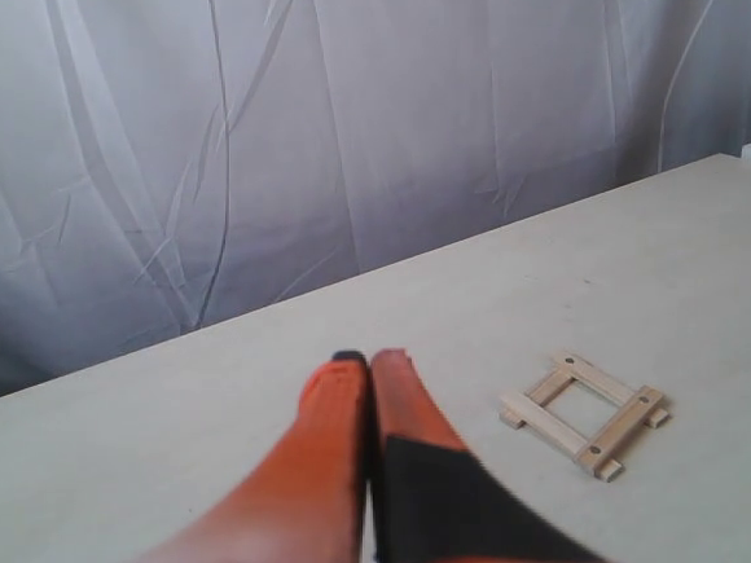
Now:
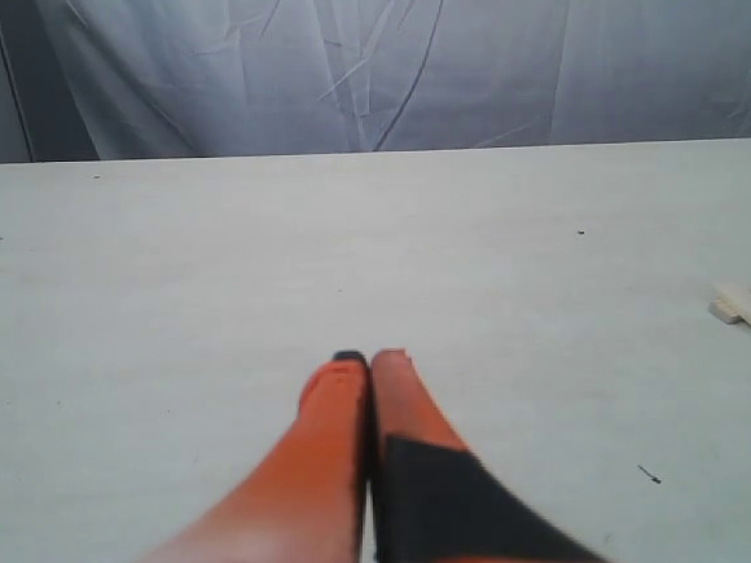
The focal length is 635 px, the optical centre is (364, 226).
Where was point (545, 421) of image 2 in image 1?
out of view
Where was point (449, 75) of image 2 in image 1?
[253, 229]
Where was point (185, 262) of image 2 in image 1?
[26, 529]
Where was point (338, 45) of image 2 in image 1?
[139, 232]
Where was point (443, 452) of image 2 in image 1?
on the gripper
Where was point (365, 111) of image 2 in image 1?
[182, 281]
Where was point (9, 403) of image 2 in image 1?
out of view
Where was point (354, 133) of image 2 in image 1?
[176, 303]
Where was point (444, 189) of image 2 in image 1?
[269, 355]
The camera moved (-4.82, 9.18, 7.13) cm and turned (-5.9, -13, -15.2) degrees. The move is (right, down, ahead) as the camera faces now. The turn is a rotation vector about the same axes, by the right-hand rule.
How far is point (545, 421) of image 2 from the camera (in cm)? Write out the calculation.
In image 1: out of view, so can't triangulate
Estimated depth ≈ 36.5 cm
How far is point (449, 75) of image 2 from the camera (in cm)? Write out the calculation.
In image 1: (253, 229)
Lens distortion: small
With the camera's turn undone = (253, 229) rotated by (5.9, 13, 15.2) degrees = (408, 154)
Disparity in y = 154 - 75 = 79 px
Pixels from centre = 154 - 226 = -72 px
Depth = (focal length × move down - pixels from centre × move ahead) / disparity = (635 × 9.18 - (-72) × 7.13) / 79 = (5829.3 - (-513.36)) / 79 = 6342.66 / 79 = 80.3 cm
